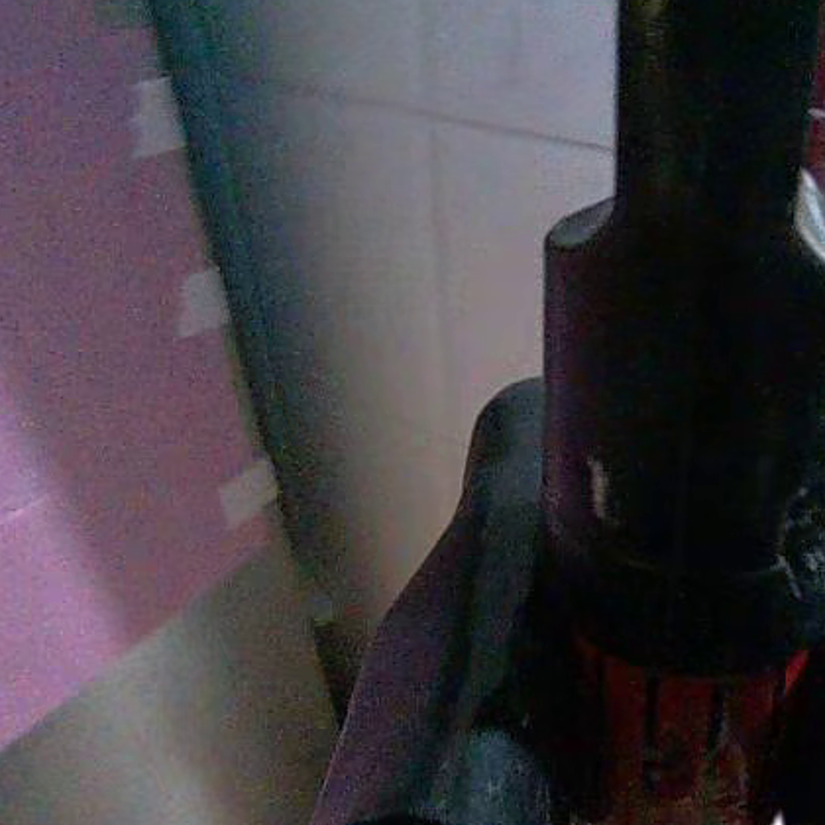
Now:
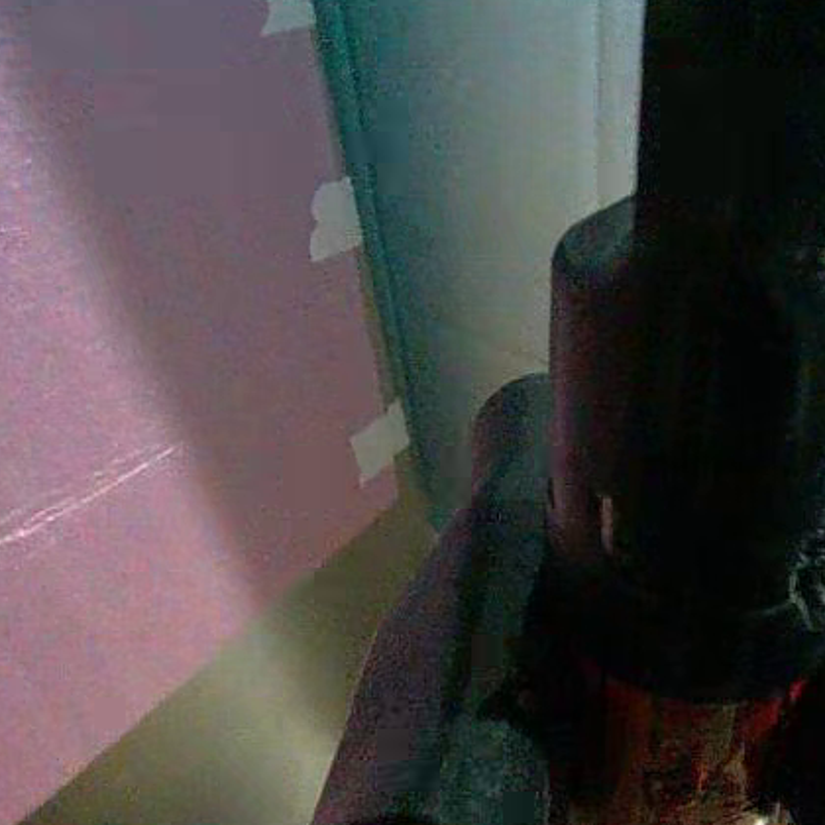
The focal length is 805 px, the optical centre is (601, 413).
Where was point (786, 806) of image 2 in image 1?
on the gripper
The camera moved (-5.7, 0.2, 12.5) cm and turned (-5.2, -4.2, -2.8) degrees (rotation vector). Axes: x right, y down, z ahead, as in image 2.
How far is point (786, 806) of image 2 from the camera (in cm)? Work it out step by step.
In image 1: it moves with the camera, so can't triangulate
Depth by eye ≈ 6.9 cm
